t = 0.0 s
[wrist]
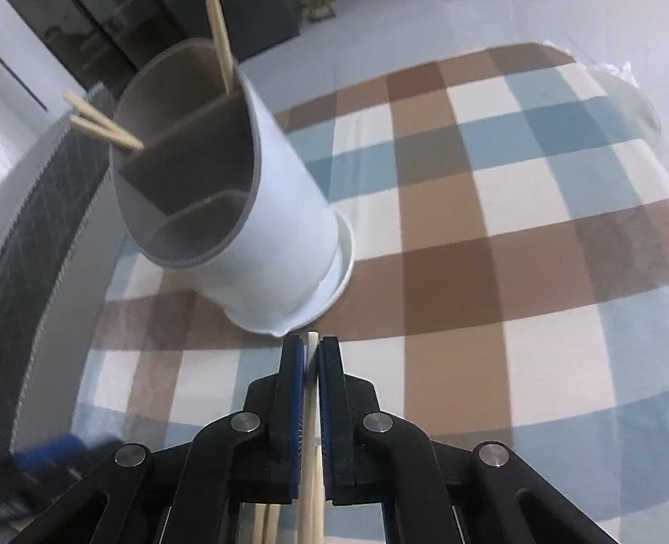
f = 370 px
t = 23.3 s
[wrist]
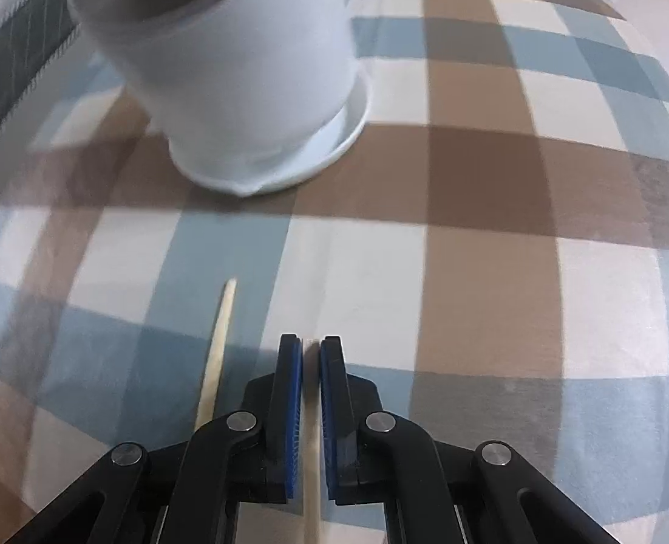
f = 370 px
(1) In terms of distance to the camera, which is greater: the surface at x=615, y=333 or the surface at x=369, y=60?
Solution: The surface at x=369, y=60.
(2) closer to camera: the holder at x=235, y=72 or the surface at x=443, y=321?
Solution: The holder at x=235, y=72.
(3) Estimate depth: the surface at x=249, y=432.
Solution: Around 7.5 cm.
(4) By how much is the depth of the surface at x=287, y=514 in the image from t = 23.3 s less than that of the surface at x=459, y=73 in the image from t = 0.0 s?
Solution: 22.6 cm.
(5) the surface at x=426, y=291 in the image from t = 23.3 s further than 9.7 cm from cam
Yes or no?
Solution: Yes.
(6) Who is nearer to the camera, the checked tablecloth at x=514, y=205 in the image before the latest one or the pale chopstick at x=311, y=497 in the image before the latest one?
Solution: The pale chopstick.
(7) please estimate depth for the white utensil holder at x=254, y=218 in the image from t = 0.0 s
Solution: Around 18.1 cm.
